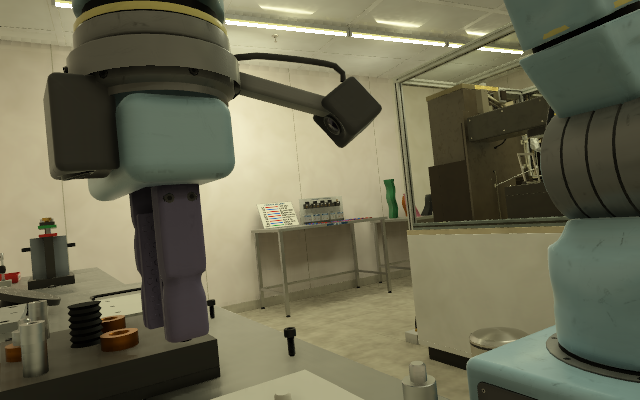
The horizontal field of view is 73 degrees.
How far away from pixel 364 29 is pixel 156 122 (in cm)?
440.7

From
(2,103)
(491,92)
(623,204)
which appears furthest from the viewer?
(2,103)

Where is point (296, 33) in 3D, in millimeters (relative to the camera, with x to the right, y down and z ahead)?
(-226, -1599, 4186)

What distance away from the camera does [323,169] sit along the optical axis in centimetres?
529.9

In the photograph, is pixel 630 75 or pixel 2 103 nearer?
pixel 630 75

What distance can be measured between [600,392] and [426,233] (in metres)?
2.313

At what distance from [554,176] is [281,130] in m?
4.752

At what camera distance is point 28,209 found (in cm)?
370.8

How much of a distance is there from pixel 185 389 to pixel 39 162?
13.815 feet

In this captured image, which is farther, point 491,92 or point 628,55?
point 491,92

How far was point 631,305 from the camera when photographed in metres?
0.339

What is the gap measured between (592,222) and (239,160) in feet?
14.814

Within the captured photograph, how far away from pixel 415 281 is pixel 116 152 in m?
2.674

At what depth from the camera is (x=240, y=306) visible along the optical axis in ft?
15.111

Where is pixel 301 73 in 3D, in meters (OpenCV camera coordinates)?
(-0.223, -1.522, 5.242)

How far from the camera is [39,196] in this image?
375.7 cm

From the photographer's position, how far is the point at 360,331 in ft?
11.286

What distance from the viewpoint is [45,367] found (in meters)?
0.281

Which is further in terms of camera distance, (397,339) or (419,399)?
(397,339)

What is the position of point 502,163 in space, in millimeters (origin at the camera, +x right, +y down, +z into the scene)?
(1080, -216, 2580)

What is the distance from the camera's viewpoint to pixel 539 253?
6.556 ft

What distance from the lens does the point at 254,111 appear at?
4.880m

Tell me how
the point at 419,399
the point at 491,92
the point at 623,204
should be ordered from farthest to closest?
the point at 491,92 → the point at 623,204 → the point at 419,399
